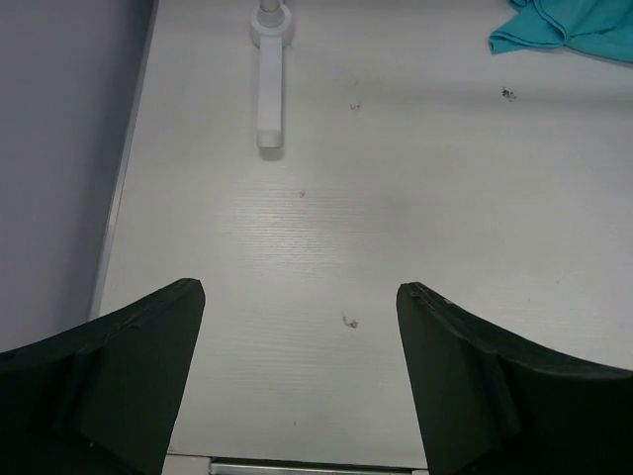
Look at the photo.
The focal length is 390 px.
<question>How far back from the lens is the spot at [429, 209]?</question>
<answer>Around 45 cm</answer>
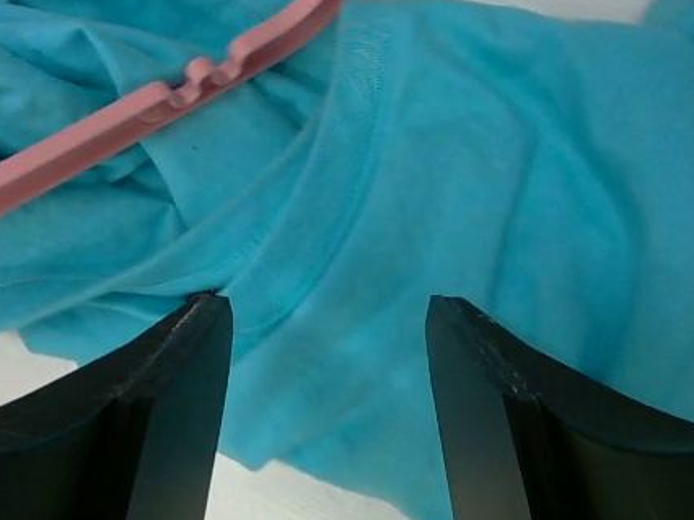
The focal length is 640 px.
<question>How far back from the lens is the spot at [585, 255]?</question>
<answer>Around 17 cm</answer>
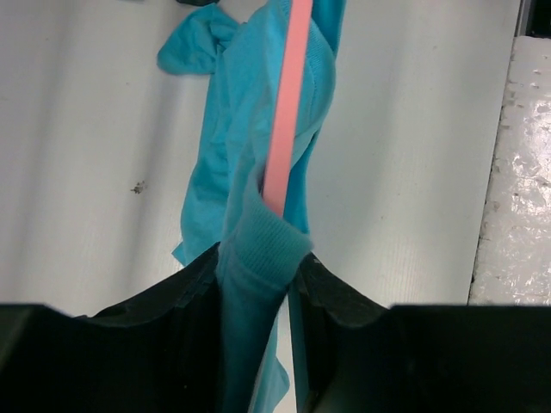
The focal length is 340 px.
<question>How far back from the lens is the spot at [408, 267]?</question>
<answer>Around 42 cm</answer>
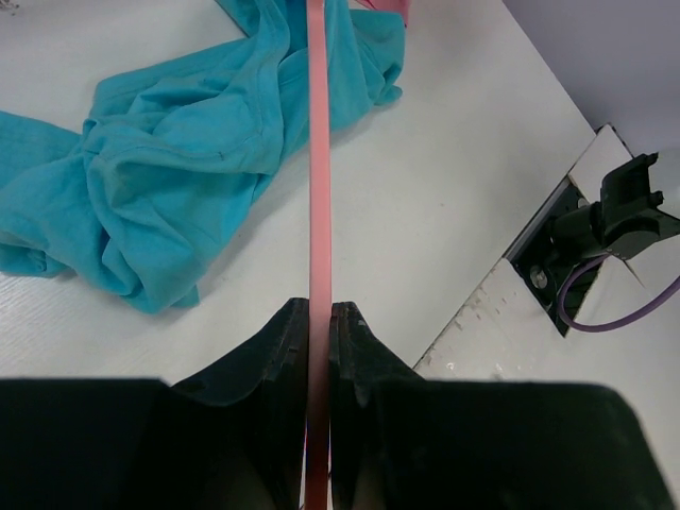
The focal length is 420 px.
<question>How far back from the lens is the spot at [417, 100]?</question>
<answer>Around 49 cm</answer>
